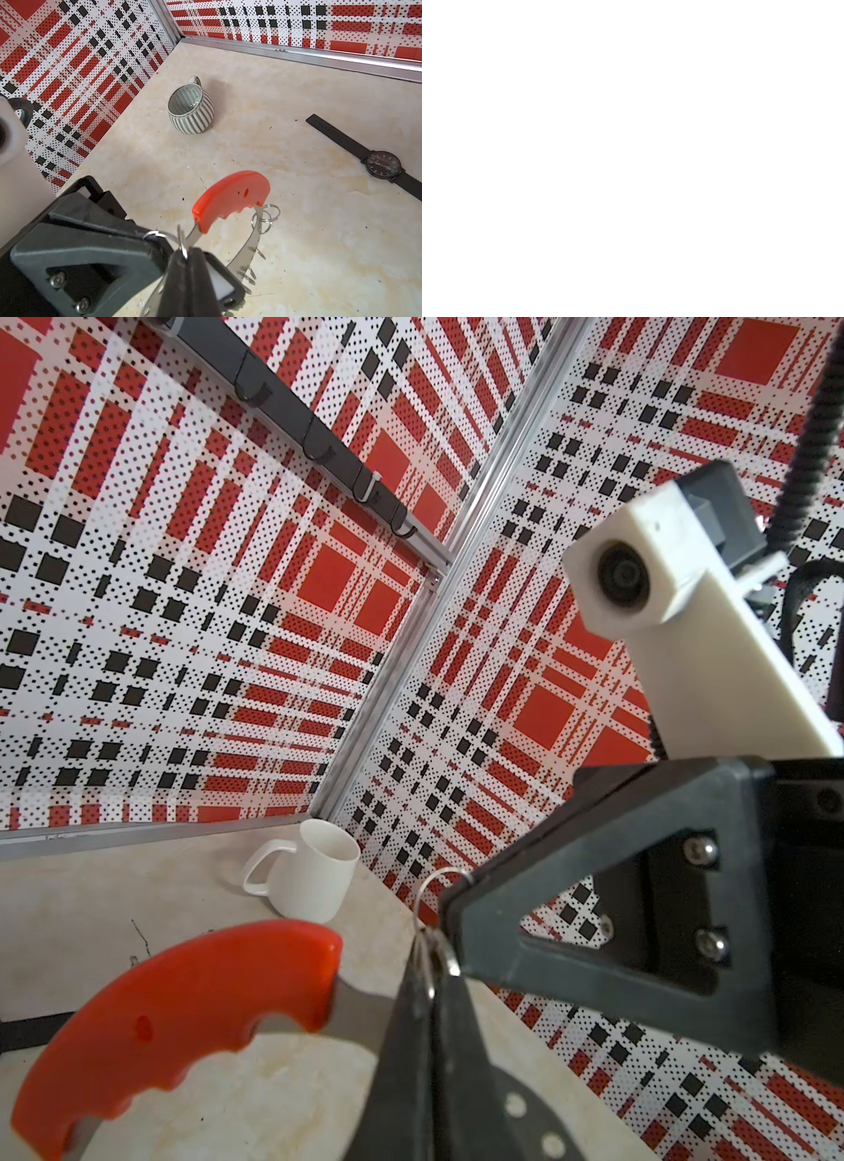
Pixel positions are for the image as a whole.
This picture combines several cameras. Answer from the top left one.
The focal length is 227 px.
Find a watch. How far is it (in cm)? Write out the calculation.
Position in the image: (384, 165)
Opposite edges: (376, 177), (390, 153)
Size in pixels = √((390 − 376)² + (177 − 153)²) = 28 px
Physical size ≈ 4.1 cm
Distance from the camera = focal length × physical size ÷ size in pixels = 227 × 4.1 ÷ 28 = 33.2 cm
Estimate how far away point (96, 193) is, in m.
0.183
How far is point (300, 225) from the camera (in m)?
0.347
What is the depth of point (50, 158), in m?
0.671
